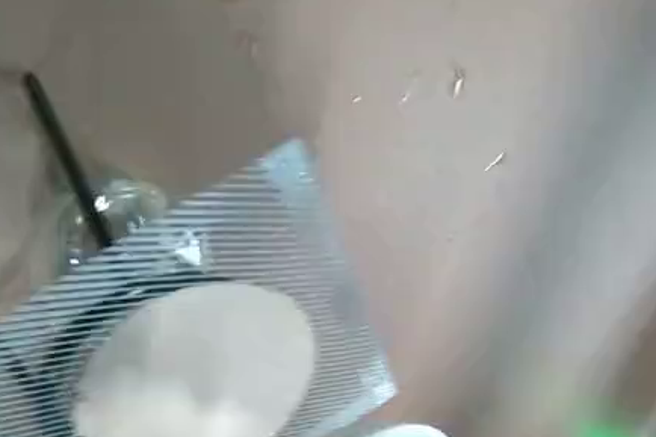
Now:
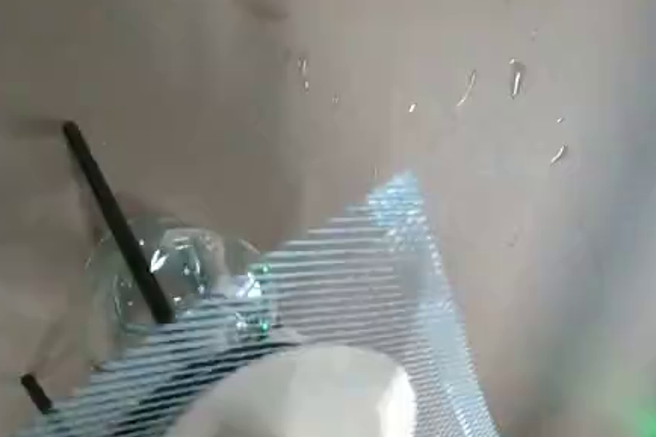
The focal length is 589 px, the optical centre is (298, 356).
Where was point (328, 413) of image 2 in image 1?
[226, 336]
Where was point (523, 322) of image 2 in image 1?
[459, 317]
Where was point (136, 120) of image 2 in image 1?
[95, 80]
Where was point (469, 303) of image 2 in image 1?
[406, 291]
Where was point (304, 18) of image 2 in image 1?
[257, 6]
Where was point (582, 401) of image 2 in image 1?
[516, 401]
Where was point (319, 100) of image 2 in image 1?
[268, 82]
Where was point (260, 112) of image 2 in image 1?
[212, 87]
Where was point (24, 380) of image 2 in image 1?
out of view
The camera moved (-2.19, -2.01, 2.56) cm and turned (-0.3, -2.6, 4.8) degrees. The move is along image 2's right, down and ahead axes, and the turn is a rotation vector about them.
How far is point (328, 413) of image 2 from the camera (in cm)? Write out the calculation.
Match in image 1: (226, 336)
Lens distortion: small
Corrected for the turn = (226, 336) rotated by (0.3, 2.6, -4.8) degrees = (251, 338)
Shift in x = 251 - 328 = -77 px
Pixels from centre = 251 - 298 = -47 px
Depth = (focal length * move right - pixels from centre * move ahead) / shift = (589 * (-2.19) - (-47) * 2.56) / (-77) = (-1289.91 - (-120.32)) / (-77) = -1169.59 / (-77) = 15.2 cm
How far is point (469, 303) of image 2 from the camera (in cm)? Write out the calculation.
Match in image 1: (406, 291)
Lens distortion: small
Corrected for the turn = (406, 291) rotated by (0.3, 2.6, -4.8) degrees = (428, 277)
Shift in x = 428 - 469 = -41 px
Pixels from centre = 428 - 298 = 130 px
Depth = (focal length * move right - pixels from centre * move ahead) / shift = (589 * (-2.19) - 130 * 2.56) / (-41) = (-1289.91 - 332.8) / (-41) = -1622.71 / (-41) = 39.6 cm
